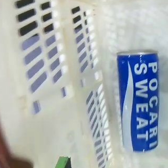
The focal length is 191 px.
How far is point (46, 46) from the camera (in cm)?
15.6
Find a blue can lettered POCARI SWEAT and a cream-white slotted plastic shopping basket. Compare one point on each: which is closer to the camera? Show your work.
Blue can lettered POCARI SWEAT: pixel (138, 100), depth ≈ 20.6 cm
Cream-white slotted plastic shopping basket: pixel (48, 55), depth ≈ 15.7 cm
Compare the depths: 15.7 < 20.6
Closer: cream-white slotted plastic shopping basket
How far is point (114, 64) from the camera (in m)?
0.263
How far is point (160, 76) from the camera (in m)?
0.253
